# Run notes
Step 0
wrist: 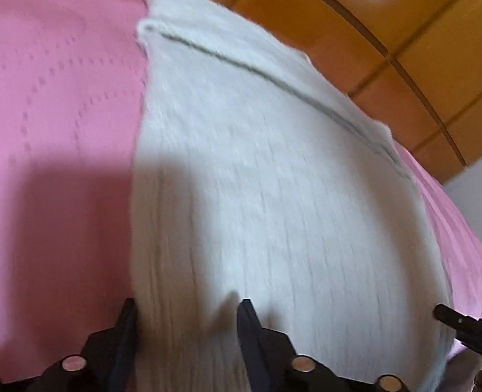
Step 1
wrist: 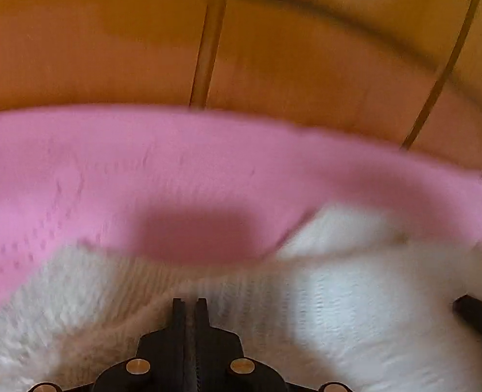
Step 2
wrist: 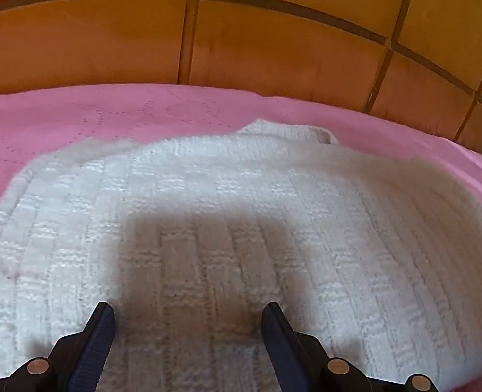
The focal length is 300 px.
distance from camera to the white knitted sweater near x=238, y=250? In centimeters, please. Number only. 14.5
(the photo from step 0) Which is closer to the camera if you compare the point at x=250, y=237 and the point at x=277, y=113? point at x=250, y=237
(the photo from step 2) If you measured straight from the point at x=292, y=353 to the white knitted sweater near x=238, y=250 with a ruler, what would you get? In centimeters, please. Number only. 6.9
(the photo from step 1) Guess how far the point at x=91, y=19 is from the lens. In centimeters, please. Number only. 24.9
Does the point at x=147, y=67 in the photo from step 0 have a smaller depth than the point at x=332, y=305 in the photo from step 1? No.
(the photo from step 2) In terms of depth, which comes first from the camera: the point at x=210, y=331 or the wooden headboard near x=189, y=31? point at x=210, y=331
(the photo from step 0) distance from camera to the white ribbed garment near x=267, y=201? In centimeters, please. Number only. 19.1
